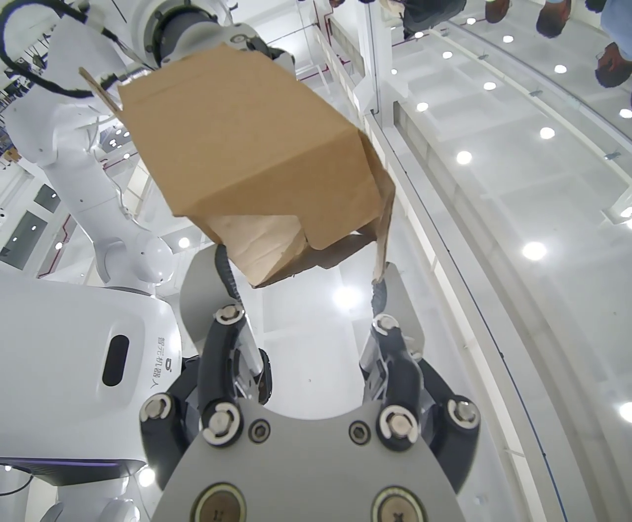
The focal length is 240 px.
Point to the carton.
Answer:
(246,143)

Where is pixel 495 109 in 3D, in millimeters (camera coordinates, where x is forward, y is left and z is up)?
(4029, -3424, 2862)

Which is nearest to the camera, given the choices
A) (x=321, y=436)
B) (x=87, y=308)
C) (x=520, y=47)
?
(x=321, y=436)

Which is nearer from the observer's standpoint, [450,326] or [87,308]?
[87,308]

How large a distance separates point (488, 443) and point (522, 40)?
6.785m

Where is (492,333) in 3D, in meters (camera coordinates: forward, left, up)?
(3.560, -2.885, -1.032)

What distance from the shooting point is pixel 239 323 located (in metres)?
0.090

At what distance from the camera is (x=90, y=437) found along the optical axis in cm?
27.0

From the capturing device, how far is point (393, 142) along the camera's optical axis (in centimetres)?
581.6

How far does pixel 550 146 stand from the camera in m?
3.443

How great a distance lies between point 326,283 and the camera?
5.472 meters

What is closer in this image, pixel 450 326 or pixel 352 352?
pixel 450 326

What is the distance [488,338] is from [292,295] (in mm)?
3790

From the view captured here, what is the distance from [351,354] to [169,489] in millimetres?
5005

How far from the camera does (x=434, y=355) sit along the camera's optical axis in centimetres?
408.3

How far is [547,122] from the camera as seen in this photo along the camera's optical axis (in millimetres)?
3448

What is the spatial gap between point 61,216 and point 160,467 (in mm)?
7885

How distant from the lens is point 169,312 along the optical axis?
447mm
